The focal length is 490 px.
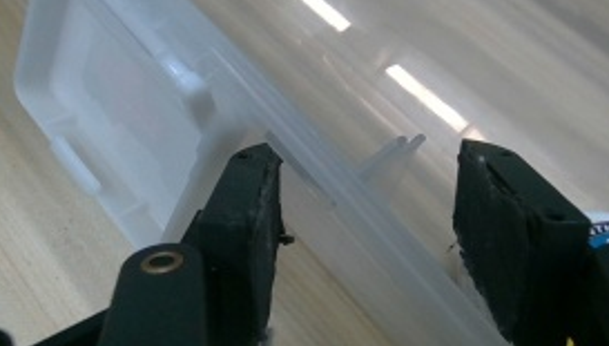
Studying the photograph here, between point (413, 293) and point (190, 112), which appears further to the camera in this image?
point (413, 293)

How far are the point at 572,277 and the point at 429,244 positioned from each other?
3.98 inches

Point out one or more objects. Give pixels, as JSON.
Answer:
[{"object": "clear plastic box", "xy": [525, 18]}]

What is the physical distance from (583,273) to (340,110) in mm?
129

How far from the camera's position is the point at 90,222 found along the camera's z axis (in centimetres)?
17.9

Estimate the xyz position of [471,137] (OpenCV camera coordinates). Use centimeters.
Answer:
(6.6, -1.4, 18.7)

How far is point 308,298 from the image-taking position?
0.551 ft

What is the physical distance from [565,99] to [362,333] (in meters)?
0.124

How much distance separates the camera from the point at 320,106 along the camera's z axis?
192mm

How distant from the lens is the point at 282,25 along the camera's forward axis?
20.5 cm

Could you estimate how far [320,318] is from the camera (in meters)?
0.166

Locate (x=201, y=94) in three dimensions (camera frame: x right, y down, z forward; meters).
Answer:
(-0.017, -0.013, 0.084)

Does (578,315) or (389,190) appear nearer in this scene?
(578,315)

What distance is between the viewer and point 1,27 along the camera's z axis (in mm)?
209

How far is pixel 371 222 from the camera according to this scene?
0.176 m

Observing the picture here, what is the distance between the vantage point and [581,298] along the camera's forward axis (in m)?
0.072

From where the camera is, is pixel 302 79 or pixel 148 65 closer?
pixel 148 65

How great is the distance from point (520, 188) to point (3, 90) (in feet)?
0.655
